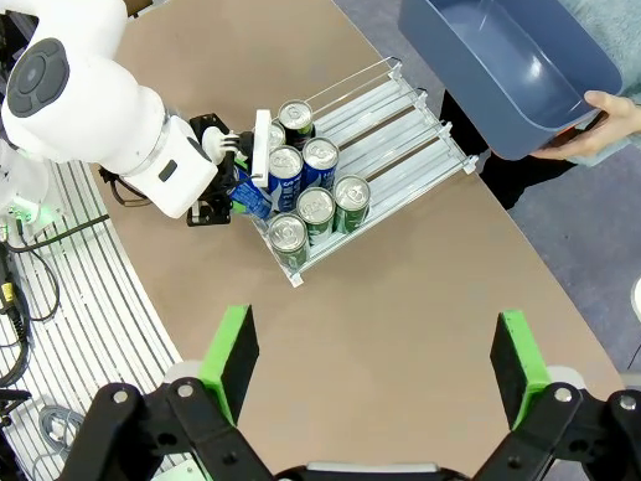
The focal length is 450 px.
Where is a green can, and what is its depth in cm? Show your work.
Location: (352, 192)
Endpoints: (336, 204), (368, 204)
Apparent span = 368 - 336 = 32 px
Real span ≈ 4.3 cm
Distance = focal length × real span / apparent span = 450 × 4.3 / 32 = 60.5 cm
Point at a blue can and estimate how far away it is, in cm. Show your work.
Location: (320, 153)
Endpoints: (304, 164), (336, 164)
Apparent span = 336 - 304 = 32 px
Real span ≈ 4.5 cm
Distance = focal length × real span / apparent span = 450 × 4.5 / 32 = 63.3 cm
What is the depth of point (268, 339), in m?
0.662
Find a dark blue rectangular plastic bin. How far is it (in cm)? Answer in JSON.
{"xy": [507, 50], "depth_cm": 61.4}
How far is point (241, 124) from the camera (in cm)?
78.0
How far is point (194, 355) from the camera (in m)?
0.641
